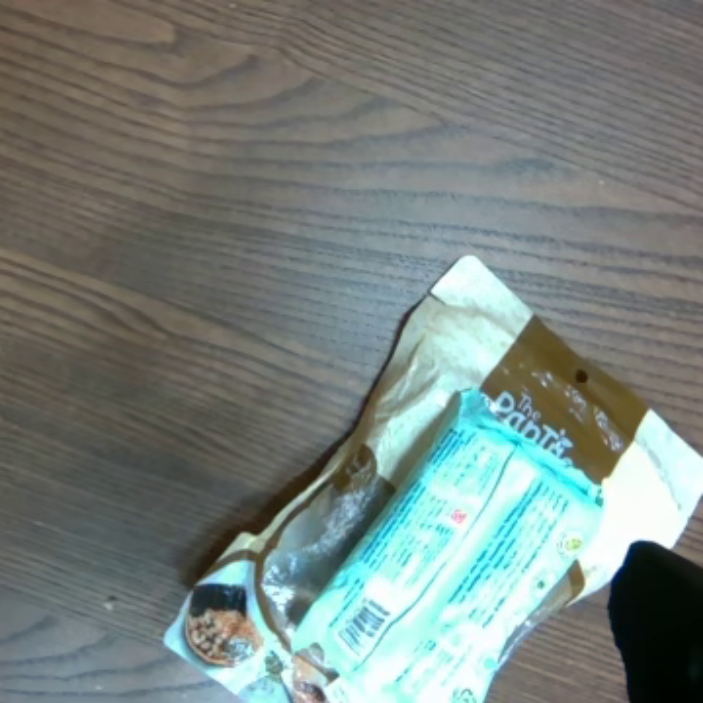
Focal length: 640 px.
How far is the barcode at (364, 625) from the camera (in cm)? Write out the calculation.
Actual span ≈ 2.2 cm
Opposite edges: (349, 646), (379, 605)
Apparent span = √((379 - 349)² + (646 - 605)²) = 51 px
Depth = focal length · actual span / apparent span = 640 · 2.2 / 51 = 27.6 cm
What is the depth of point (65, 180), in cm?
29.3
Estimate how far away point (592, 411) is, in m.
0.284
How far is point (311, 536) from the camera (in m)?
0.274
